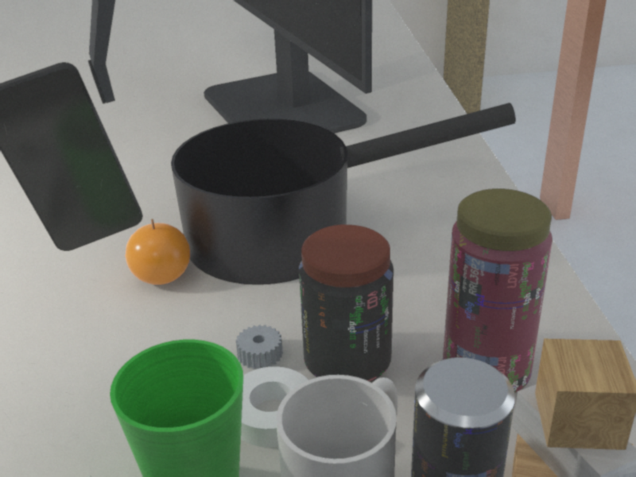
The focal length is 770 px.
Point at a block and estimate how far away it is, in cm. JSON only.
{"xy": [586, 393], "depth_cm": 43.6}
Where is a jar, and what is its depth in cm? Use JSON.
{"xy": [498, 281], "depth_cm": 52.9}
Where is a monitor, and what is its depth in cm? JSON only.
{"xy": [323, 39], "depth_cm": 88.3}
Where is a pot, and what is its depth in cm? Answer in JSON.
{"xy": [277, 167], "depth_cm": 84.2}
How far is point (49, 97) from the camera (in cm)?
50.4
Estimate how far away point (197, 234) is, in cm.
72.4
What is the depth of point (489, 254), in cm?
52.3
